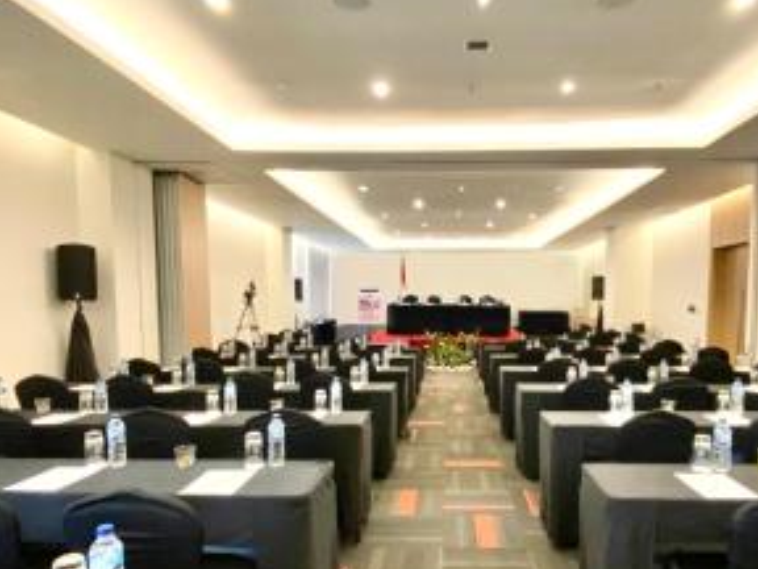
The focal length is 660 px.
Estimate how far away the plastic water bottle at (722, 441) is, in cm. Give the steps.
Opposite edges: (722, 417), (722, 471)
True size ≈ 26.6 cm
Size in pixels = 471 - 417 = 54 px
Distance = focal length * true size / size in pixels = 660 * 26.6 / 54 = 325.1 cm
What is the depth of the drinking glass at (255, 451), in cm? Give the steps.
Opposite edges: (253, 429), (254, 468)
True size ≈ 19.2 cm
Size in pixels = sqrt((254 - 253)^2 + (468 - 429)^2) = 39 px
Distance = focal length * true size / size in pixels = 660 * 19.2 / 39 = 324.9 cm
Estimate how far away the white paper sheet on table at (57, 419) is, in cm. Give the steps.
Opposite edges: (32, 417), (91, 414)
True size ≈ 40.4 cm
Size in pixels = sqrt((91 - 32)^2 + (417 - 414)^2) = 59 px
Distance = focal length * true size / size in pixels = 660 * 40.4 / 59 = 451.9 cm
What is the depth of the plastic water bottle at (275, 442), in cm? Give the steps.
Opposite edges: (275, 413), (275, 465)
True size ≈ 25.7 cm
Size in pixels = 465 - 413 = 52 px
Distance = focal length * true size / size in pixels = 660 * 25.7 / 52 = 326.2 cm
